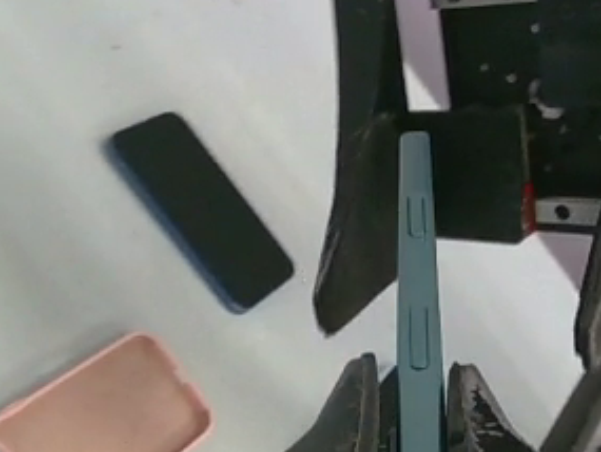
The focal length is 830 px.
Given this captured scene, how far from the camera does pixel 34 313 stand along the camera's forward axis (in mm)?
482

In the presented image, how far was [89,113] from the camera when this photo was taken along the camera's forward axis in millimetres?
578

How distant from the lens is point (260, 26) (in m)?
0.74

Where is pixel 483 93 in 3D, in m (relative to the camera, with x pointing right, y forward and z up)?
(0.065, 0.290, 0.047)

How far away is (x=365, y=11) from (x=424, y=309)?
0.16 m

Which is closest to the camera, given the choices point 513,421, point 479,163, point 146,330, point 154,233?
point 479,163

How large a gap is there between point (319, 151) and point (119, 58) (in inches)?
6.86

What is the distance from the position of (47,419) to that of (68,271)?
93mm

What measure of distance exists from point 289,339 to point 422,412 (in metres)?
0.46

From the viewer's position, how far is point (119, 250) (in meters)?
0.54

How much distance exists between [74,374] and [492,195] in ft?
0.93

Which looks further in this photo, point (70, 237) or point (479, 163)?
point (70, 237)

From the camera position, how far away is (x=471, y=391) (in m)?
0.12

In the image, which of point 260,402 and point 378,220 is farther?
point 260,402

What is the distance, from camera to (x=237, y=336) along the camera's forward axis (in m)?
0.55

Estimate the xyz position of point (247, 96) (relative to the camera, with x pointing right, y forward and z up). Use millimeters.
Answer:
(-40, 680, 103)

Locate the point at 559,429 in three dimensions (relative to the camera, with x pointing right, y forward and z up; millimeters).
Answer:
(232, 708, -183)

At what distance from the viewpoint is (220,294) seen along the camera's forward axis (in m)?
0.56

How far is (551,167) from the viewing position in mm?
285

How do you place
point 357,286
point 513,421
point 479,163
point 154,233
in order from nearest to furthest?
1. point 357,286
2. point 479,163
3. point 154,233
4. point 513,421

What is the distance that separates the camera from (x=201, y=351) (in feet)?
1.74

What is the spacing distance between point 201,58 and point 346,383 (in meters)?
0.57

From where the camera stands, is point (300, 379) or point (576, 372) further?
point (576, 372)
